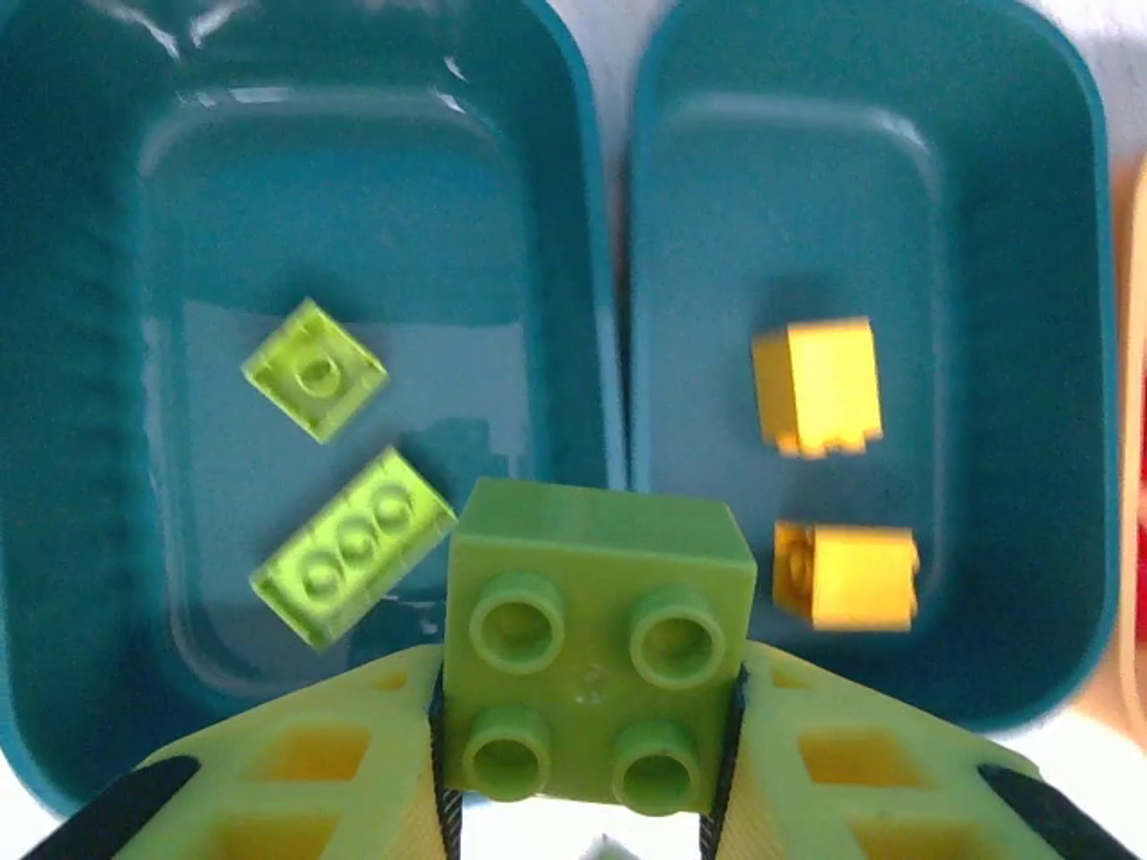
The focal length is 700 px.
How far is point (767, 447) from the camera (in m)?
0.273
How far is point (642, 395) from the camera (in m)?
0.200
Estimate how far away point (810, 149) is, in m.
0.279
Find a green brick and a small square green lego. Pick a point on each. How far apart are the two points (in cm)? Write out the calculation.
Green brick: at (599, 604), depth ≈ 7.4 cm
Small square green lego: at (312, 368), depth ≈ 22.7 cm
Gap across the image ≈ 9.6 cm
Depth gap = 22.7 − 7.4 = 15.3 cm
Straight-line distance = √(gap across the image² + depth gap²) = √(9.6² + 15.3²) = 18.1 cm
